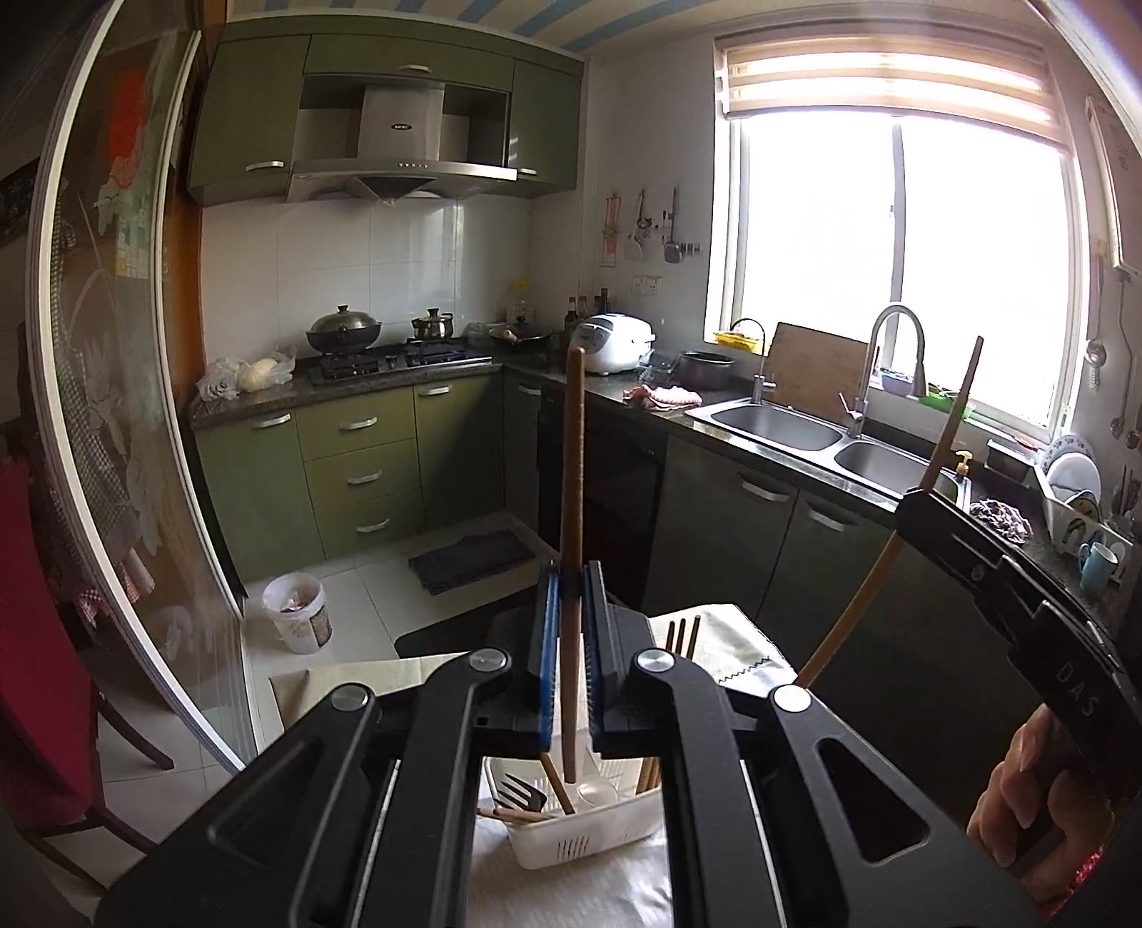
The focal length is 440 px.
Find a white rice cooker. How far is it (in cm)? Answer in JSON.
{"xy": [612, 340], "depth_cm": 152.6}
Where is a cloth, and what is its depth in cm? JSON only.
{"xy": [473, 559], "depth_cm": 180.6}
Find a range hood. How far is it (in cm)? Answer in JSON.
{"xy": [398, 162], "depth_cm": 127.4}
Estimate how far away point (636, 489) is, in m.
1.31
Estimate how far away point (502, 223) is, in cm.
207.2
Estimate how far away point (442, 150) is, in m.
1.71
